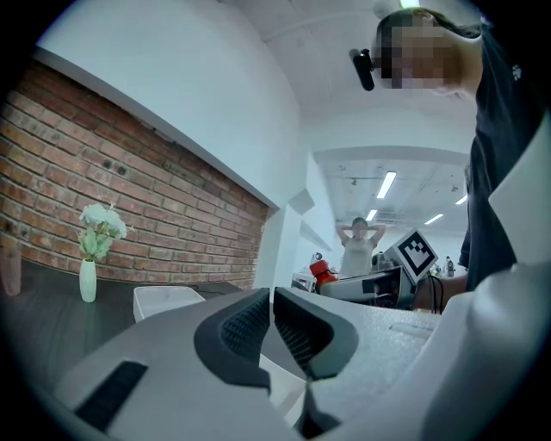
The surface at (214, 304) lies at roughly 7.6 cm from the camera.
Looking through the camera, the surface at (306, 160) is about 119.8 cm away.
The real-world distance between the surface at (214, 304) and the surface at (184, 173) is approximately 73.2 cm.
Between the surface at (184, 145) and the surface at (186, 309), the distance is 71.9 cm.
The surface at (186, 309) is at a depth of 6.2 cm.
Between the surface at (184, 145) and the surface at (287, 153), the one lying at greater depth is the surface at (287, 153).
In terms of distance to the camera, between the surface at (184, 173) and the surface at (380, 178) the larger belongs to the surface at (380, 178).
